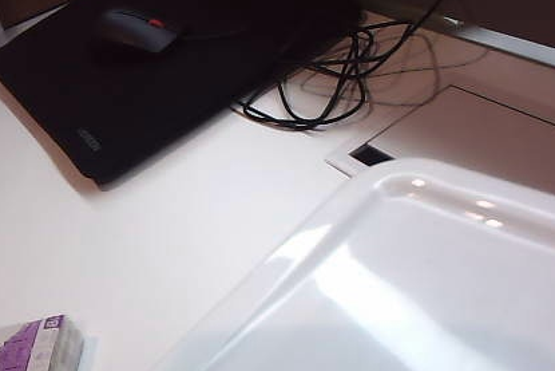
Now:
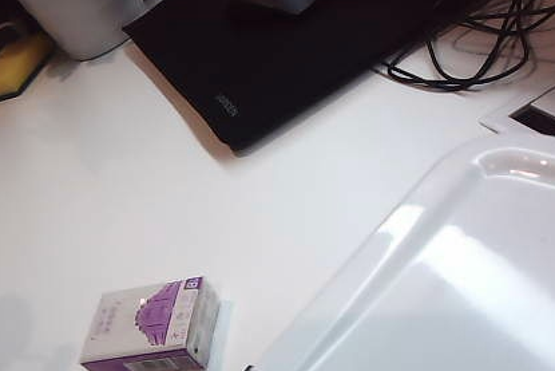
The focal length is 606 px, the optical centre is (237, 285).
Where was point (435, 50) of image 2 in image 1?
[285, 91]
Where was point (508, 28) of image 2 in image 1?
[348, 73]
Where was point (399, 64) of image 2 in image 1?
[253, 104]
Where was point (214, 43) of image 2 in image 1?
[76, 78]
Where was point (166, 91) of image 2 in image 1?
[28, 124]
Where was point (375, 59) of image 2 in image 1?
[232, 98]
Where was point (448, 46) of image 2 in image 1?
[297, 88]
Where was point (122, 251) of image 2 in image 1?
out of view
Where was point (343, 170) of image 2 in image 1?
[203, 205]
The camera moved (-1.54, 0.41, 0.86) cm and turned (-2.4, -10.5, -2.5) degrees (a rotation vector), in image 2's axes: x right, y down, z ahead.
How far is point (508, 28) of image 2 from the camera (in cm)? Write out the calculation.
In image 1: (348, 73)
Lens distortion: small
With the camera's turn undone = (348, 73) rotated by (2.4, 10.5, 2.5) degrees = (482, 39)
Disparity in x = 482 - 508 = -26 px
Pixels from centre = 482 - 237 = 245 px
Depth = (focal length * move right - pixels from centre * move ahead) / disparity = (606 * (-1.54) - 245 * 0.86) / (-26) = (-933.24 - 210.7) / (-26) = -1143.94 / (-26) = 44.0 cm
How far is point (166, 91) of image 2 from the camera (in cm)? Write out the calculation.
In image 1: (28, 124)
Lens distortion: small
With the camera's turn undone = (28, 124) rotated by (2.4, 10.5, 2.5) degrees = (152, 98)
Disparity in x = 152 - 166 = -14 px
Pixels from centre = 152 - 237 = -85 px
Depth = (focal length * move right - pixels from centre * move ahead) / disparity = (606 * (-1.54) - (-85) * 0.86) / (-14) = (-933.24 - (-73.1)) / (-14) = -860.14 / (-14) = 61.4 cm
